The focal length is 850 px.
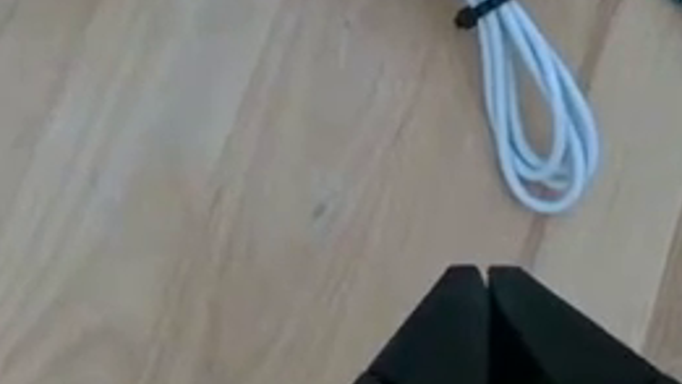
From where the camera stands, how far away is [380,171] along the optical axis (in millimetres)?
249

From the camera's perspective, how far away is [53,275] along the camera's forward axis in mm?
232

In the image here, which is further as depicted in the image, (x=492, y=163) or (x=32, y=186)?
(x=492, y=163)

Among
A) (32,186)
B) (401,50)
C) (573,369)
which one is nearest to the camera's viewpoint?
(573,369)

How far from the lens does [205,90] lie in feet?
0.79

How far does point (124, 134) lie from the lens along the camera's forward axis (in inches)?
9.34

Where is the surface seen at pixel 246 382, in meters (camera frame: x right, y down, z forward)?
(-0.026, 0.052, 0.239)

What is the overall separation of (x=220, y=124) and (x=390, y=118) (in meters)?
0.05

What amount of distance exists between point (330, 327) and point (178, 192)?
5.7 centimetres

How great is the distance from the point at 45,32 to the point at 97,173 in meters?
0.04

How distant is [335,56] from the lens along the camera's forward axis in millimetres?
249

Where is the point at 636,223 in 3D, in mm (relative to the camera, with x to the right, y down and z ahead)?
(93, 10, 262)

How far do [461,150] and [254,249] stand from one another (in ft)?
0.22

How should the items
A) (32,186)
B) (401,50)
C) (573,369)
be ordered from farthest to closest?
(401,50) → (32,186) → (573,369)

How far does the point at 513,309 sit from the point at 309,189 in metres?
0.16

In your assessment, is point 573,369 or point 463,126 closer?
point 573,369

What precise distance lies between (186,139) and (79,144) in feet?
0.09

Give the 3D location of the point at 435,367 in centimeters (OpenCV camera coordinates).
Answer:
(0.9, 1.6, 7.7)

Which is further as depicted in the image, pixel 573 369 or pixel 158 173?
pixel 158 173

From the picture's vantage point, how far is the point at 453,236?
251 mm

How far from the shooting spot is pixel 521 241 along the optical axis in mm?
255

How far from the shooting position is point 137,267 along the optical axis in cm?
23.6

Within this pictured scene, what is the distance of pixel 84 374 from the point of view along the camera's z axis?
23.2cm
